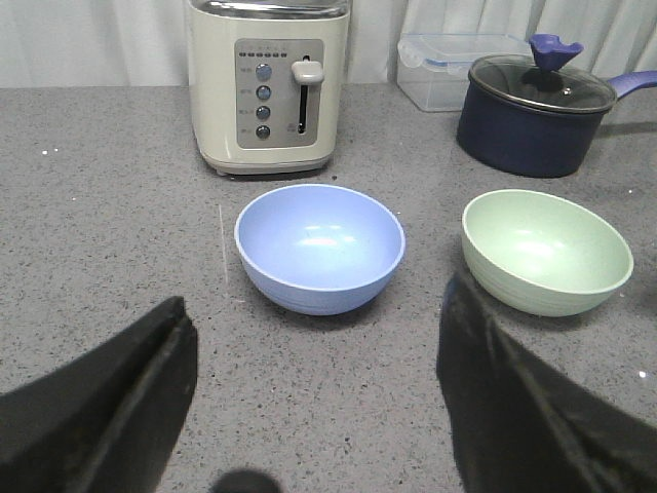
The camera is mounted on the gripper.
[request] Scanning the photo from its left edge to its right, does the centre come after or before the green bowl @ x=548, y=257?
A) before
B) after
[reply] A) before
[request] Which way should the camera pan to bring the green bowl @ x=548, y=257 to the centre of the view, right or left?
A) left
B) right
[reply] B) right
